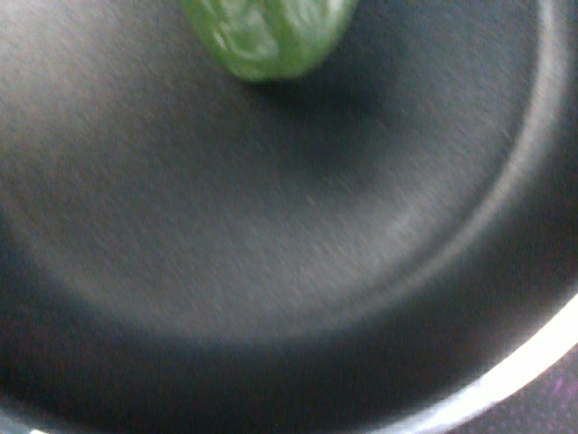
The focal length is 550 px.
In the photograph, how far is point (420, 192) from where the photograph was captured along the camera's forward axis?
0.167 meters

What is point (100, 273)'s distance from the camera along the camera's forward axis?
0.170 meters

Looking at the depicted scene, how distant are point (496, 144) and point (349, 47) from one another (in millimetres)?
53

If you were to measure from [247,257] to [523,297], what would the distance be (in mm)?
78

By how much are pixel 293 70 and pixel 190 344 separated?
0.282 feet

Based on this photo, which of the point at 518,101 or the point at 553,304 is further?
the point at 518,101

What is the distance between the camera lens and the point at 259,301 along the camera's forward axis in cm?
16.8

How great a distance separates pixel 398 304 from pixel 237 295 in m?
0.048

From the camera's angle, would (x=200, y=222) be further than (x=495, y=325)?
Yes

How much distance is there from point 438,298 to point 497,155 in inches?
1.86

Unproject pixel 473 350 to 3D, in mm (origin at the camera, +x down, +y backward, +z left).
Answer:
(33, -138, -46)

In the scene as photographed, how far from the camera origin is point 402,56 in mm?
168

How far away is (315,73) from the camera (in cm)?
16.8

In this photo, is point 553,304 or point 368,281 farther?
point 368,281

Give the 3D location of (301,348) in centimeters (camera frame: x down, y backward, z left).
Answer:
(3.8, -16.0, -0.3)

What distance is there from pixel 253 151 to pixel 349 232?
0.039 metres

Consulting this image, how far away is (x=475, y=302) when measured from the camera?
14.9cm

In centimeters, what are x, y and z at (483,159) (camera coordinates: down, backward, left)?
(-1.8, -16.6, -5.8)

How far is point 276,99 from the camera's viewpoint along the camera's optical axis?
169mm

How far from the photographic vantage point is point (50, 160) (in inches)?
6.74

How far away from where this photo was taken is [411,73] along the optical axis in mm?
168
